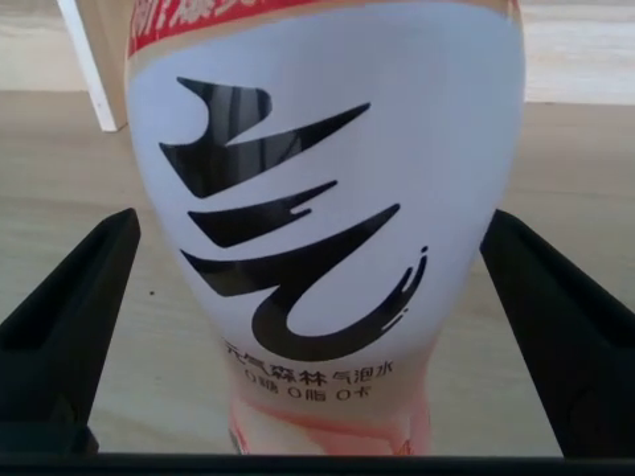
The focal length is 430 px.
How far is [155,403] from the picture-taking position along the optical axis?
0.641 feet

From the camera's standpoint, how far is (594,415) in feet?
0.269

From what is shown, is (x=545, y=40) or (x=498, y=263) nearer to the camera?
(x=498, y=263)

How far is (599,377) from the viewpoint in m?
0.081

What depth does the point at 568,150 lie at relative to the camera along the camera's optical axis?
1.157 ft

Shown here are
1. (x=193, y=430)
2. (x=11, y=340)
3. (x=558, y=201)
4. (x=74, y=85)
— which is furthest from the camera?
(x=74, y=85)

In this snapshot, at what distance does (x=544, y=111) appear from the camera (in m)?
0.402

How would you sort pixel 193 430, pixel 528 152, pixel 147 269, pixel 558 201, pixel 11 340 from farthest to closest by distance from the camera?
pixel 528 152
pixel 558 201
pixel 147 269
pixel 193 430
pixel 11 340

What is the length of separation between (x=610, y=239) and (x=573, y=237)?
0.020 metres

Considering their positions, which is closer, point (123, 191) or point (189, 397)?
point (189, 397)

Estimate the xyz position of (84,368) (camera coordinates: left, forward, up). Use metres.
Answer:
(0.045, 0.080, -0.025)

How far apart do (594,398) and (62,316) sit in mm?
98

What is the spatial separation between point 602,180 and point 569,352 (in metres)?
0.283

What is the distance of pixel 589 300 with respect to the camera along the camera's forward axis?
0.295 ft

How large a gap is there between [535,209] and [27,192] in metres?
0.388

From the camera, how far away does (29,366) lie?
0.216ft

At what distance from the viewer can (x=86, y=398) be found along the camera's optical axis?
8.1 cm

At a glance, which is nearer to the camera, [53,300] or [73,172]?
[53,300]

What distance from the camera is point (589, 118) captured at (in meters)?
0.389

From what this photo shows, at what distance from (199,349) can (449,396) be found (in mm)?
121

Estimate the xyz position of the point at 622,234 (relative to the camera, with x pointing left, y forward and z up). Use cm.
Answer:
(-18.2, 27.7, 0.2)

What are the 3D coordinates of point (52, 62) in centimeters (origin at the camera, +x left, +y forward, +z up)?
(32.3, 49.8, 21.4)
